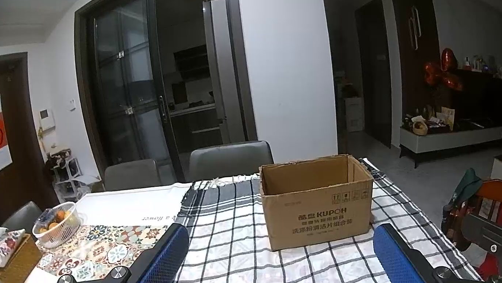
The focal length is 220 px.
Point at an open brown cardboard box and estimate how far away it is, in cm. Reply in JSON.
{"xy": [316, 205], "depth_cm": 43.9}
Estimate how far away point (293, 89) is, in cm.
151.2
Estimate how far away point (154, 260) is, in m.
0.078
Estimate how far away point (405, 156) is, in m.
2.547
